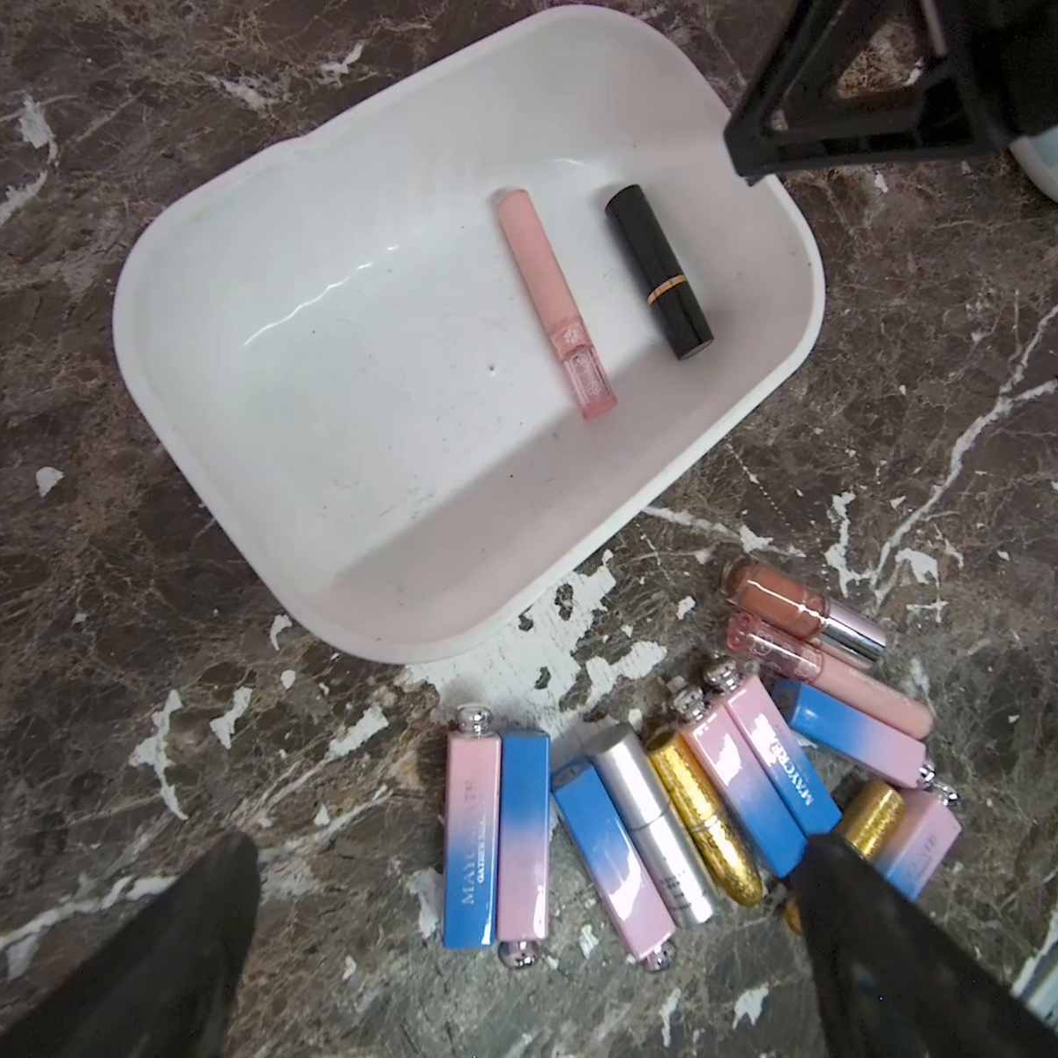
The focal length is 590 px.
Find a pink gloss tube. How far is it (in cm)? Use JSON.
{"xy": [527, 240], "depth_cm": 26.8}
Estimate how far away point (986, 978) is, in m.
0.068
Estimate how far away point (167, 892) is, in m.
0.078
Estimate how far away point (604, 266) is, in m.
0.292
